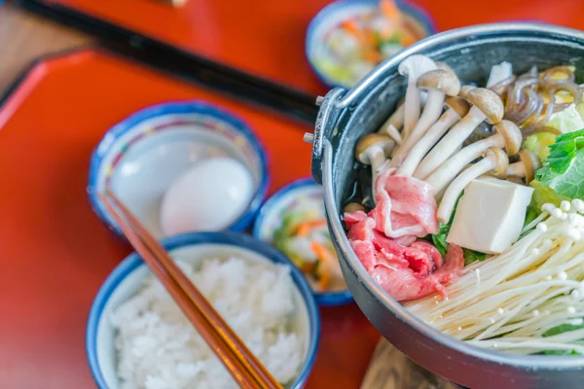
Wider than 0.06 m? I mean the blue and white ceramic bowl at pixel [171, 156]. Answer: Yes.
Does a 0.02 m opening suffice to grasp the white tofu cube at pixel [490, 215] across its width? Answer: No.
